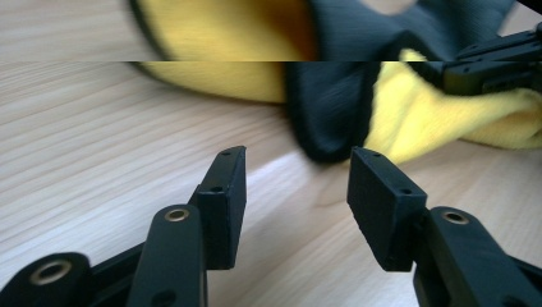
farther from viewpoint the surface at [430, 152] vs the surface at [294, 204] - The surface at [430, 152].
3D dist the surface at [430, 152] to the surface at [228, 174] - 0.159 m.
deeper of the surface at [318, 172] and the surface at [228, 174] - The surface at [318, 172].
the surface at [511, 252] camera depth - 0.156 m.
